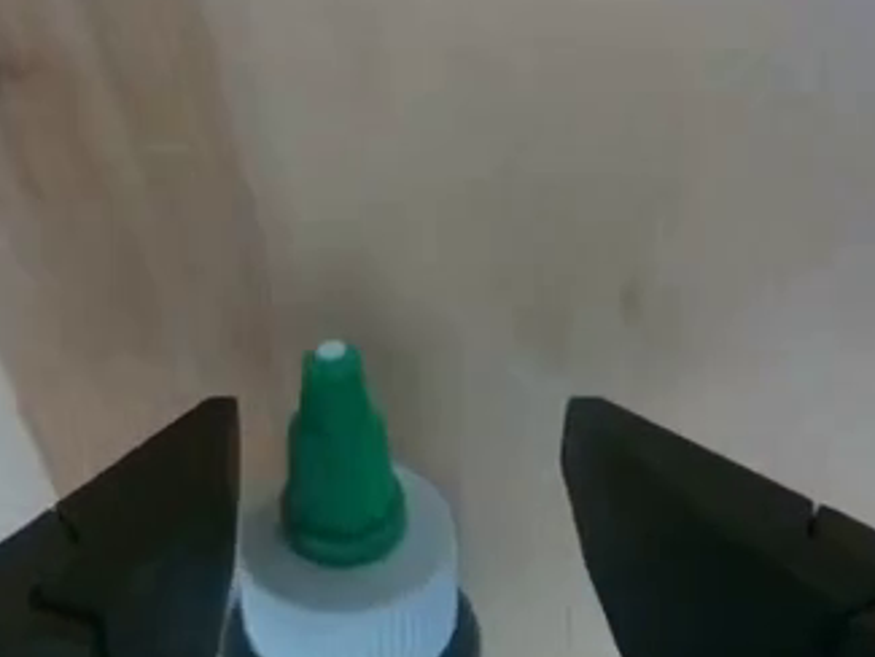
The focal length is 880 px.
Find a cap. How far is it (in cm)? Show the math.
Pixel: (337, 451)
Edge pixels: (343, 343), (343, 566)
Size in the image = 566 - 343 = 223 px
Physical size: about 2.5 cm
Depth = focal length * physical size / size in the image = 880 * 2.5 / 223 = 9.9 cm
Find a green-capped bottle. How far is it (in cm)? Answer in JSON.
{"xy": [345, 574], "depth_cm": 9.7}
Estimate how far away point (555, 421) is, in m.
0.119
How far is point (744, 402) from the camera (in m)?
0.116
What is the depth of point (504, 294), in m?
0.110
